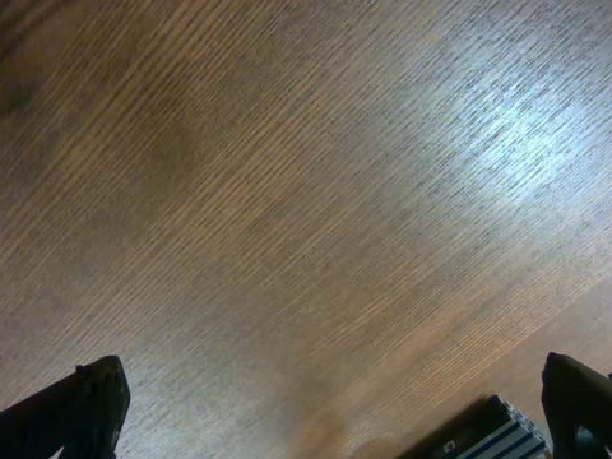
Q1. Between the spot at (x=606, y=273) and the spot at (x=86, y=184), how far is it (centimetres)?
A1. 29cm

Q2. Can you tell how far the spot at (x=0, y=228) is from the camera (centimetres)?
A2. 19cm

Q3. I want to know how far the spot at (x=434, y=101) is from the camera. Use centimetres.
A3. 18cm

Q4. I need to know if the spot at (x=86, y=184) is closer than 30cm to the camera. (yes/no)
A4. Yes

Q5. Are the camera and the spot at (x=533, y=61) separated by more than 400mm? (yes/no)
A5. No

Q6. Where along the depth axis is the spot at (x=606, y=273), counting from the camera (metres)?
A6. 0.25m

